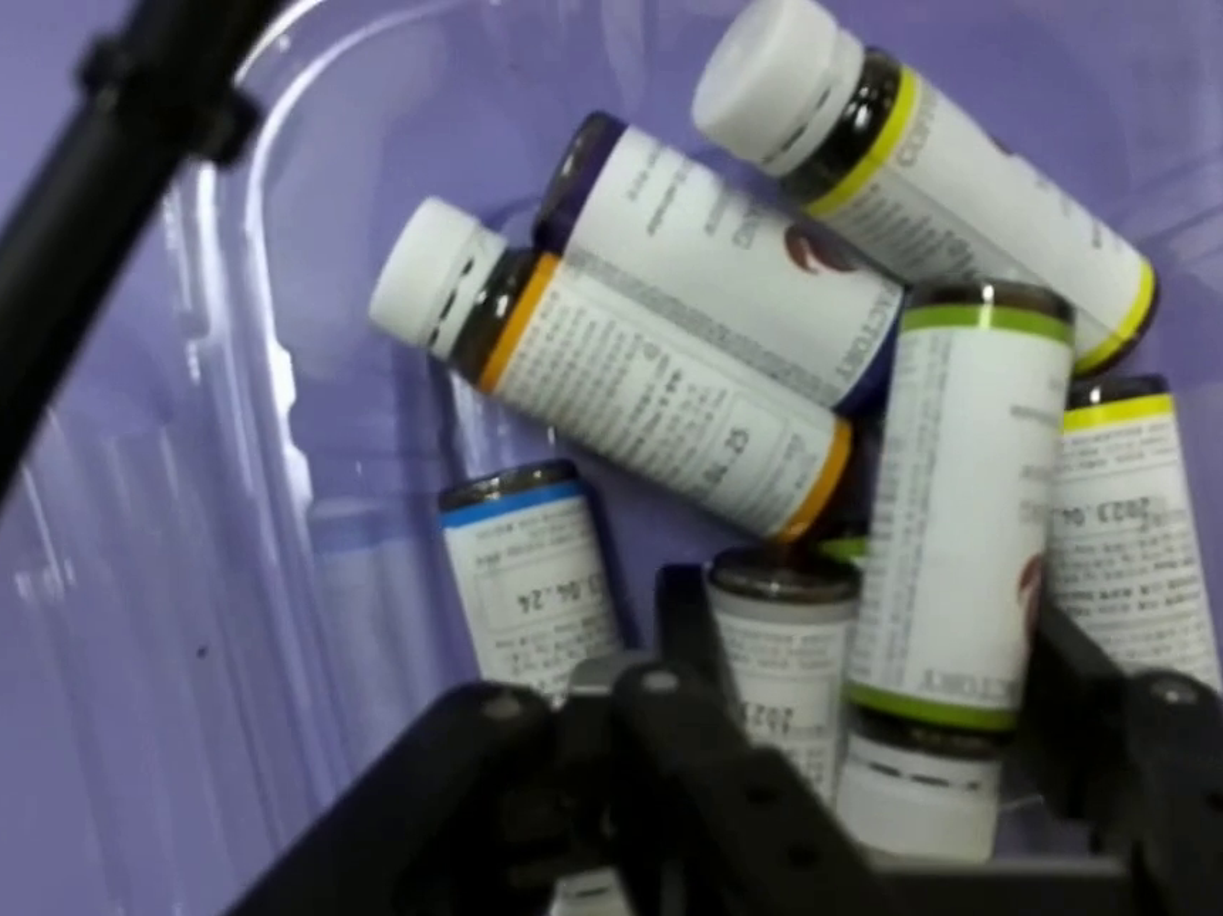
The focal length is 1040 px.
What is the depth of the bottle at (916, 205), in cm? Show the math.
Actual size ~ 2.3 cm
Edge pixels: (876, 261), (976, 126)
Size in pixels = sqrt((976 - 876)**2 + (261 - 126)**2) = 168 px
Depth = focal length * actual size / size in pixels = 1040 * 2.3 / 168 = 14.2 cm
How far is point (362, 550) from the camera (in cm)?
18.7
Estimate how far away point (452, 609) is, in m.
0.188
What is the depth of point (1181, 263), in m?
0.189
